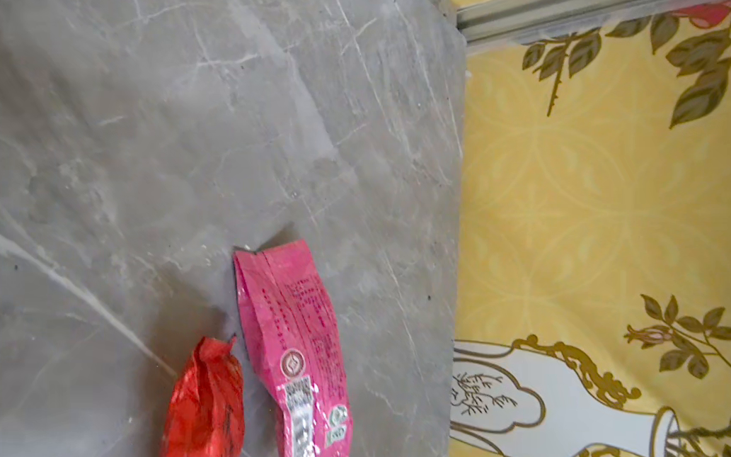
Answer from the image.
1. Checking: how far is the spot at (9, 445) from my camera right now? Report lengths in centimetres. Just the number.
15.1
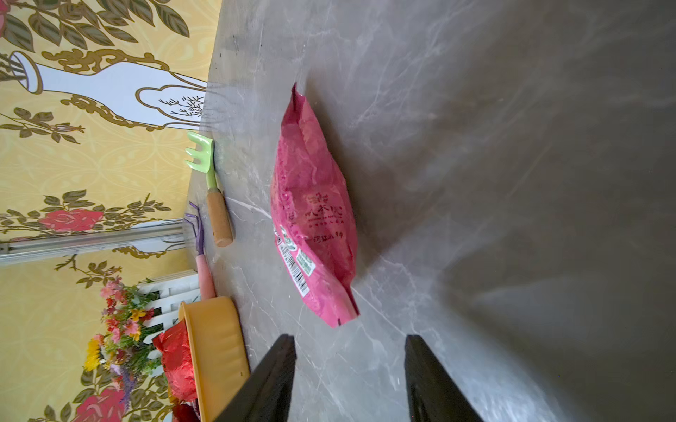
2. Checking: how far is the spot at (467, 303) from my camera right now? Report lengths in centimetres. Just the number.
10.0
